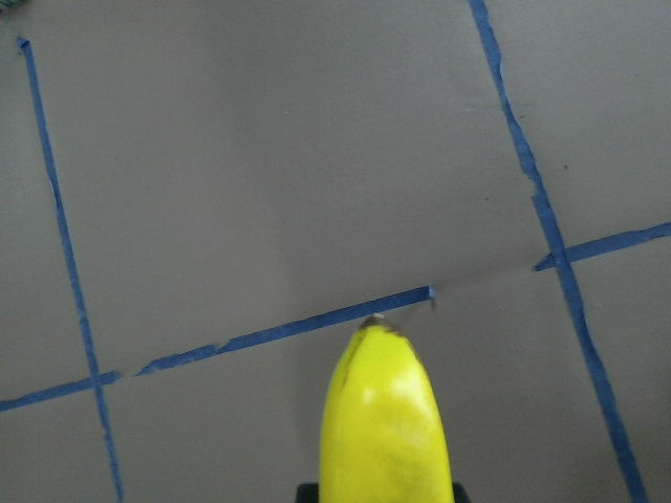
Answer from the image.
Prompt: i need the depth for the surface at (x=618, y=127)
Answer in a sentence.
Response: The surface at (x=618, y=127) has a depth from the camera of 319 mm.

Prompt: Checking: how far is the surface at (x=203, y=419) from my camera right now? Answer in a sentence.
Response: The estimated depth of the surface at (x=203, y=419) from the camera is 399 mm.

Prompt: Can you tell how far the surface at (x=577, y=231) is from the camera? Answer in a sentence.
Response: The surface at (x=577, y=231) sits 324 mm from the camera.

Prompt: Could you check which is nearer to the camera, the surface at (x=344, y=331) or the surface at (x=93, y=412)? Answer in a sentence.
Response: Between the surface at (x=344, y=331) and the surface at (x=93, y=412), the lens is nearest to the surface at (x=344, y=331).

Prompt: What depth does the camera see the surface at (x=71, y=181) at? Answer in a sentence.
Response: The camera sees the surface at (x=71, y=181) at a depth of 449 mm.

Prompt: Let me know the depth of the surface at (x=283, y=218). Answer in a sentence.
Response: The distance from the camera to the surface at (x=283, y=218) is 386 mm.

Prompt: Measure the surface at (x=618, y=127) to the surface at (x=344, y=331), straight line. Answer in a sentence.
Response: Measured in 3D, the distance from the surface at (x=618, y=127) to the surface at (x=344, y=331) is 235 mm.

